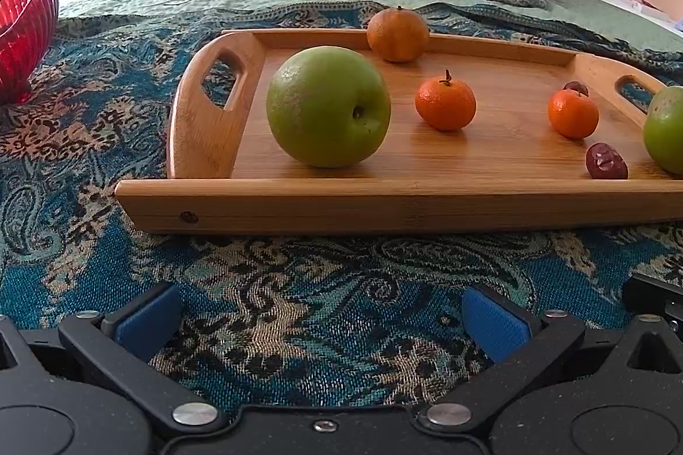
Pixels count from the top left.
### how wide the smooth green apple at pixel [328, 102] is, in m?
0.056

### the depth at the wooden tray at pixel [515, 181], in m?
0.169

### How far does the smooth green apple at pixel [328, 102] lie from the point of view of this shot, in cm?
18.0

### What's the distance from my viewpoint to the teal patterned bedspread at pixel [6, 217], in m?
0.183

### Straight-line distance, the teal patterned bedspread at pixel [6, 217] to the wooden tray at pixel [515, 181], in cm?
24.9

